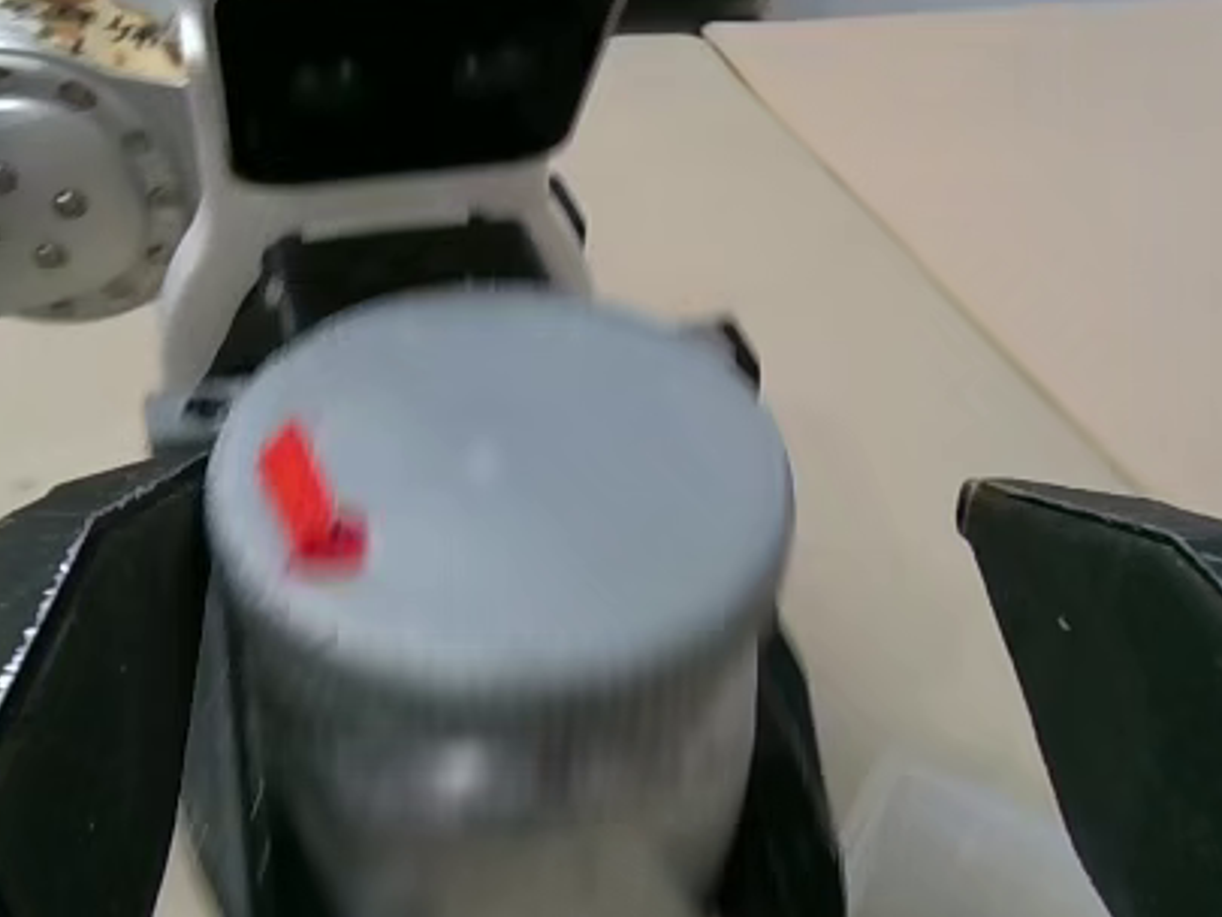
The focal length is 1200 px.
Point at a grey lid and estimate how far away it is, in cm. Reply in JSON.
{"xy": [568, 481], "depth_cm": 8.9}
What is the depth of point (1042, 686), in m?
0.091
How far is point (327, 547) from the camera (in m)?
0.084
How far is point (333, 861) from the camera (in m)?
0.090
